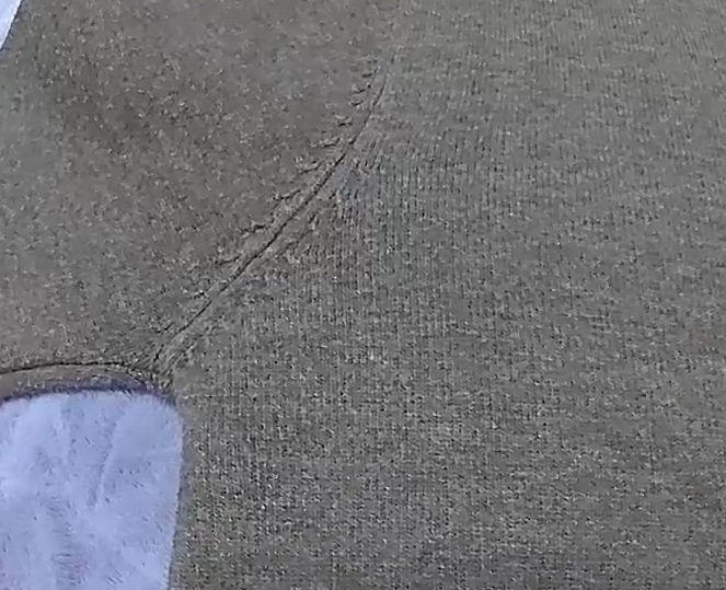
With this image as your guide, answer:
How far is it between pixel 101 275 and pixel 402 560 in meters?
0.108

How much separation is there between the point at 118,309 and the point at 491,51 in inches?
5.02

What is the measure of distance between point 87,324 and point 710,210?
16.3 centimetres

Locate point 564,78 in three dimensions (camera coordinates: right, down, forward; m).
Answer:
(0.056, -0.065, 0.184)

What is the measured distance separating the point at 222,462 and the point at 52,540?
0.054 metres

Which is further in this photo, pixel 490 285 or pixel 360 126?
pixel 360 126

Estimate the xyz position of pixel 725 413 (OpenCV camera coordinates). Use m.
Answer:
(0.080, 0.023, 0.133)

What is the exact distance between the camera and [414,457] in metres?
0.139

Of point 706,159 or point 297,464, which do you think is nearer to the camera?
point 297,464

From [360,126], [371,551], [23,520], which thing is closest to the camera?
[371,551]

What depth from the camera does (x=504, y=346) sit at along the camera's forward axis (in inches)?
5.83

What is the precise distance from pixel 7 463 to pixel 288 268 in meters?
0.093

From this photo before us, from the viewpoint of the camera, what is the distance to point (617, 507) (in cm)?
12.7

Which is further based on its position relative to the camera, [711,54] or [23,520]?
[711,54]

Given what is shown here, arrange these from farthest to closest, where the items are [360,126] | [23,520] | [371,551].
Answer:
[360,126], [23,520], [371,551]

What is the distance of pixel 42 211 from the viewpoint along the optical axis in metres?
0.188

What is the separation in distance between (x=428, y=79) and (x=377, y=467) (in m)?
0.113

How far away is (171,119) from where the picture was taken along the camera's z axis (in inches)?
7.36

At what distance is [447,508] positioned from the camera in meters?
0.133

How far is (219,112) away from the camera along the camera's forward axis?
187 millimetres

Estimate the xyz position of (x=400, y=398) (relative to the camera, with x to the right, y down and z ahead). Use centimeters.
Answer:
(0.8, 2.3, 14.6)

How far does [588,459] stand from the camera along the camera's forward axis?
133 millimetres

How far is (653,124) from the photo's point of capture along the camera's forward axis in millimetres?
173
